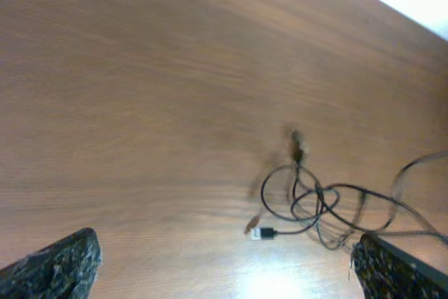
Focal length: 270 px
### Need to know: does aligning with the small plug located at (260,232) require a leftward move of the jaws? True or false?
false

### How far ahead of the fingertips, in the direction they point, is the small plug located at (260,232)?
0.201 metres

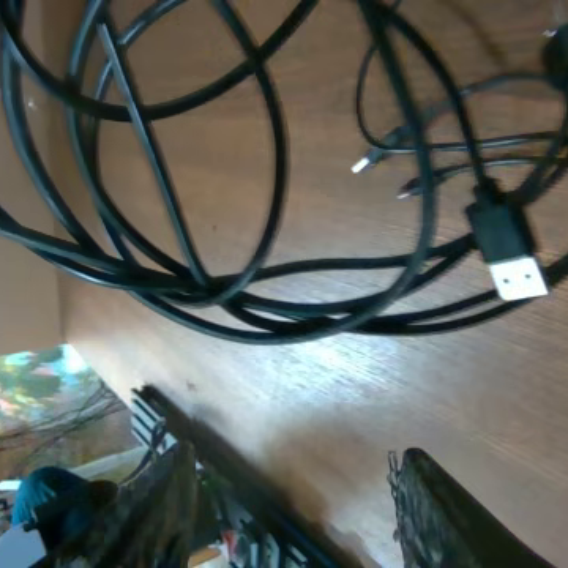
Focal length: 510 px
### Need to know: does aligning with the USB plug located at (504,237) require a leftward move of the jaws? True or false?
false

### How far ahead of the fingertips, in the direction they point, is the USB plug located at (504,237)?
0.066 metres

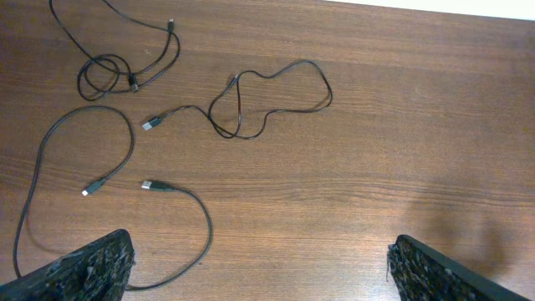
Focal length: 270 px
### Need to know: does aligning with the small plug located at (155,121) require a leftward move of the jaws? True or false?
true

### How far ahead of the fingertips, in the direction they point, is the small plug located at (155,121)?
0.370 metres

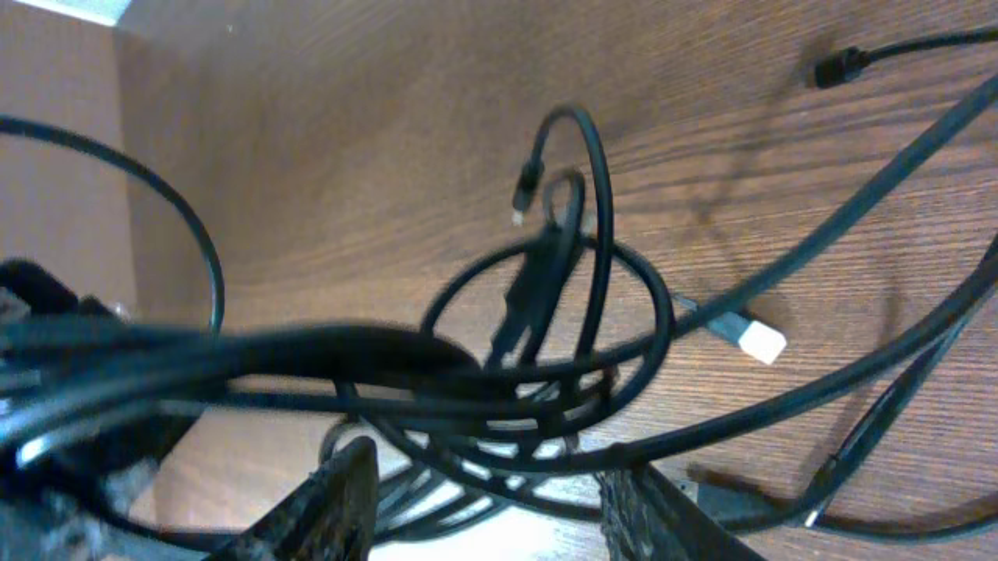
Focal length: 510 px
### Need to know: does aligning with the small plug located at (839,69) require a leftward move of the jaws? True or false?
false

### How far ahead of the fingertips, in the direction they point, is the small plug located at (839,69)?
0.128 metres

